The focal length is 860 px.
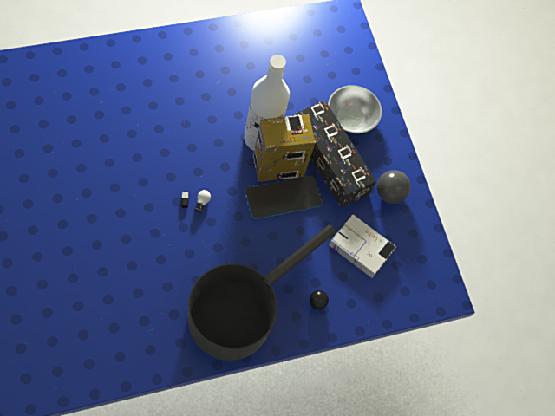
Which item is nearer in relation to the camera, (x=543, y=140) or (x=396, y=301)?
(x=396, y=301)

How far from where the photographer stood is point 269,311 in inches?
68.07

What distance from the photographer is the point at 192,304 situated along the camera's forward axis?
1727 millimetres

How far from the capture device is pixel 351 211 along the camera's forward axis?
6.099ft

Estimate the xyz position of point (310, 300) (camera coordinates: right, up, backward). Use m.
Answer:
(0.067, -0.186, -1.736)

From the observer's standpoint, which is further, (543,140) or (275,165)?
(543,140)

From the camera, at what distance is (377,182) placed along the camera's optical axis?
185.4cm

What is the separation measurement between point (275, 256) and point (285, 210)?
104 millimetres

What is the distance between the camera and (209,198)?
5.931ft

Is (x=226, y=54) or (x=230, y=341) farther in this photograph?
(x=226, y=54)

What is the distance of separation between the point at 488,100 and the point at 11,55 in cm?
177.5

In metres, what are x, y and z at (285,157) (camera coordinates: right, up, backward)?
(0.017, 0.104, -1.772)

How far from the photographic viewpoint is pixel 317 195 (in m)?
1.855

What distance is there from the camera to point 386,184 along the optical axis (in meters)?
1.824

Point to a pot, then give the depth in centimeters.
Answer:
(239,304), 173.9 centimeters

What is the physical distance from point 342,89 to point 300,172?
0.228 meters

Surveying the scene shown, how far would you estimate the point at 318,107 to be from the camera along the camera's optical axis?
1874 mm

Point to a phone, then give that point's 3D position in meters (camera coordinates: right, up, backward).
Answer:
(283, 198), at (0.012, 0.021, -1.842)

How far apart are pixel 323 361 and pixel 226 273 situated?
3.256ft
